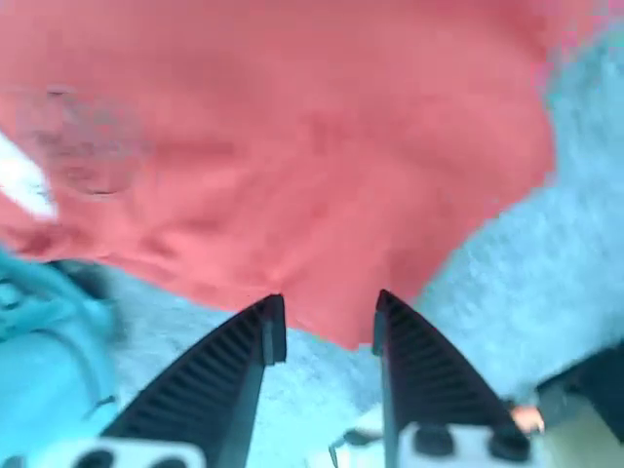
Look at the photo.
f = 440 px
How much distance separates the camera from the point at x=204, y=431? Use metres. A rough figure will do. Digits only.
0.08

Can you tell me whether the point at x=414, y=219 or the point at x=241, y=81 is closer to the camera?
point at x=241, y=81

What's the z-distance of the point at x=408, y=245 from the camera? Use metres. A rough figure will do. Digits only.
0.18

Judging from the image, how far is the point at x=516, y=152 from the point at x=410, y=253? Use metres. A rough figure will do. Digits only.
0.06

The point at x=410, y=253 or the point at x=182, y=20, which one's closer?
point at x=182, y=20

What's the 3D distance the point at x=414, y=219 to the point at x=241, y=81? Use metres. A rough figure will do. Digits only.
0.09

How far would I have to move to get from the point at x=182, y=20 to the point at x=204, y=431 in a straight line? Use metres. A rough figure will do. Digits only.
0.12

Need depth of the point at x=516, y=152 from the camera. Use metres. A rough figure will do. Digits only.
0.17

